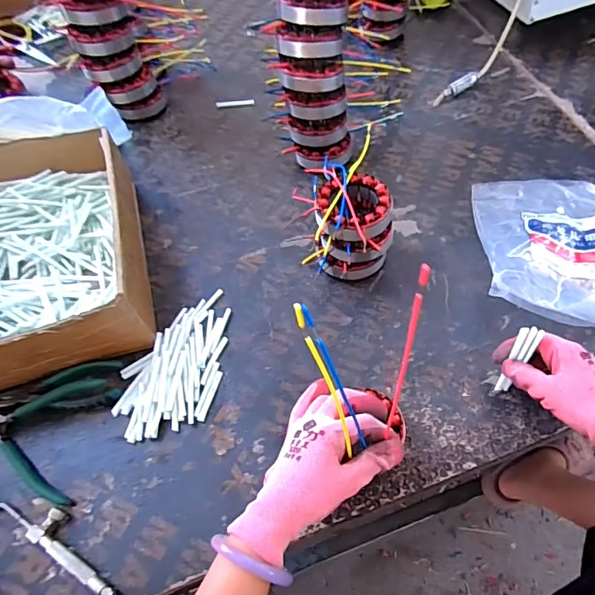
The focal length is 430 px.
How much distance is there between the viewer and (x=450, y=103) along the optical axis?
743 millimetres

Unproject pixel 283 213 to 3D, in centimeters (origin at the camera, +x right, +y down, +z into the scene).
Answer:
(-1.3, -11.5, 65.1)

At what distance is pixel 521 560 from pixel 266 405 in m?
0.703

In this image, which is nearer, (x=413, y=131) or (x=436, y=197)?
(x=436, y=197)

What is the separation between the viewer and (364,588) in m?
0.801

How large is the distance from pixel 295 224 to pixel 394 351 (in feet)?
0.802

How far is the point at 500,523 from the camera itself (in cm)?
80.8

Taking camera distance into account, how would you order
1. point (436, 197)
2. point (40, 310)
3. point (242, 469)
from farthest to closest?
point (436, 197), point (40, 310), point (242, 469)

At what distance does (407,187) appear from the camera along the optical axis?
641 mm

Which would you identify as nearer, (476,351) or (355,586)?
(476,351)

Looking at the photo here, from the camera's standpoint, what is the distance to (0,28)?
98.1cm

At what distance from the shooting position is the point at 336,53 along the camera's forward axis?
0.608 meters

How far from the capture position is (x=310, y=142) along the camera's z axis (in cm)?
66.2

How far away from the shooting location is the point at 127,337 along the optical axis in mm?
505

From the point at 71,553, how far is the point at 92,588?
0.137 feet

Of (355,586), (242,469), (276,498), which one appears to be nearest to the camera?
(276,498)

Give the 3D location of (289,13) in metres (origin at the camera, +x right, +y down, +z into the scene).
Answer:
(-0.002, -0.339, 0.592)

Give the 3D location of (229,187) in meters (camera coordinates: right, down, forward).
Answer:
(-0.092, -0.156, 0.692)

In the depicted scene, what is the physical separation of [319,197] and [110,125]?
391 mm

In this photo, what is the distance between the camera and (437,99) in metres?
0.747

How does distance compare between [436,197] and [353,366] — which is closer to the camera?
[353,366]

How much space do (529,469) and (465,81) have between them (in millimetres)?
661

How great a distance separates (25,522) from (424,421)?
398 mm
